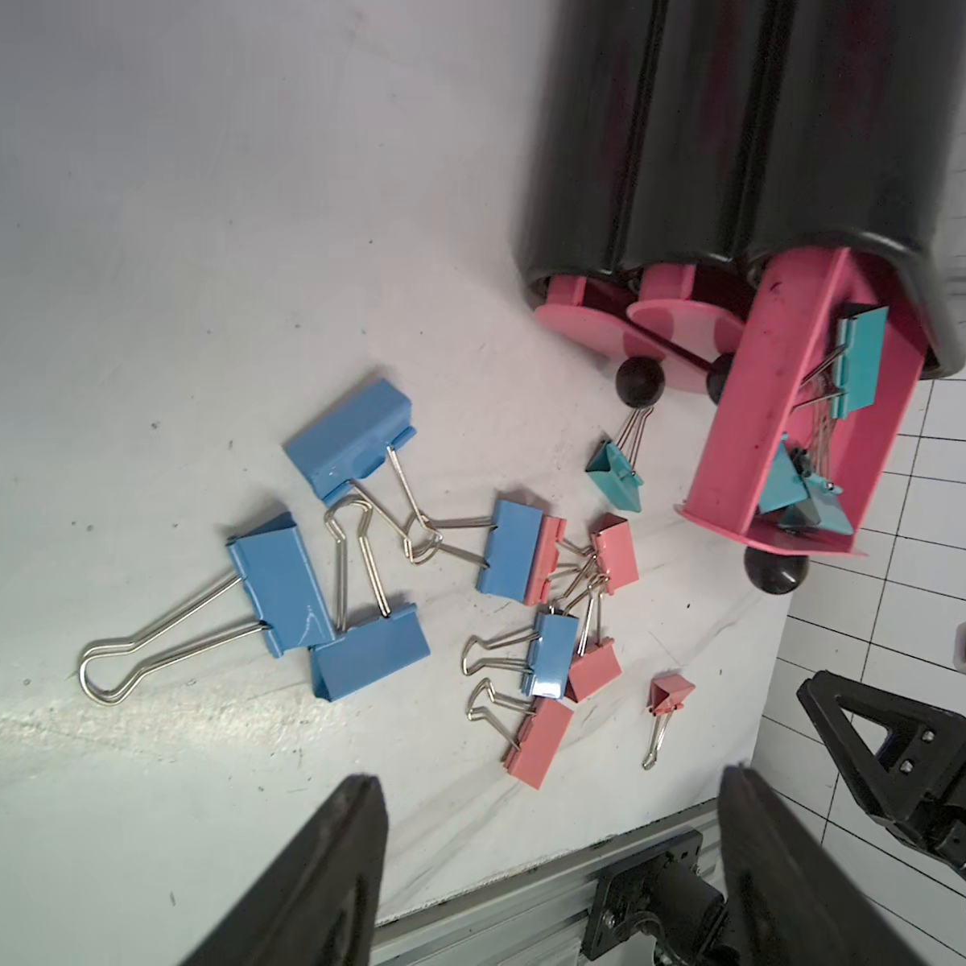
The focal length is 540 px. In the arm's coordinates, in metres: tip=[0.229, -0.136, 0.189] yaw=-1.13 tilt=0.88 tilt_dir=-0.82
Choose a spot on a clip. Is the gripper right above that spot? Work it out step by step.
Clip: pixel (340, 451)
Going straight down, the gripper lands at: (190, 558)
Offset right in the image ≈ 0.055 m
Offset up in the image ≈ 0.033 m
Image right, in the arm's axes = (cos(yaw), sin(yaw)) = (cos(-1.13), sin(-1.13)) = (0.427, -0.904)
Image up, in the arm's axes = (-sin(yaw), cos(yaw)) = (0.904, 0.427)
Move = offset right × image right + offset up × image up = 0.055 × (0.427, -0.904) + 0.033 × (0.904, 0.427) = (0.053, -0.036) m
New position = tip + move = (0.229, -0.136) + (0.053, -0.036) = (0.282, -0.172) m
Distance to move = √(0.053² + (-0.036)²) = 0.064 m
Lined up (within 0.02 m)? 0.064 ≥ 0.02, so no
